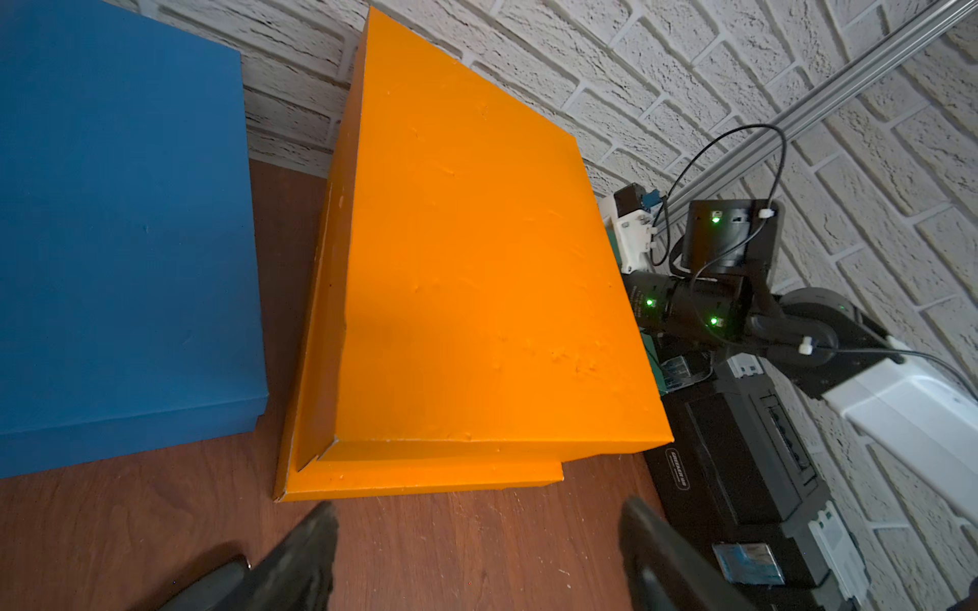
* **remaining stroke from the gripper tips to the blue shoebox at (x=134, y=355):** 11.2 cm
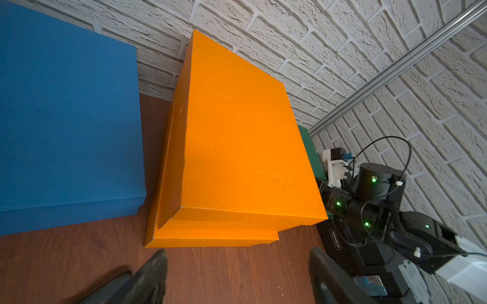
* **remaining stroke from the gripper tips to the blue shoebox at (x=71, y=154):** 15.0 cm
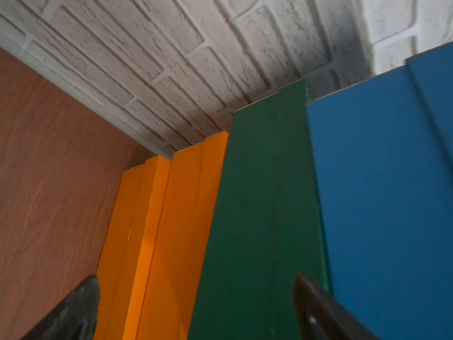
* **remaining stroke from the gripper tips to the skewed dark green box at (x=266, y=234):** 9.1 cm
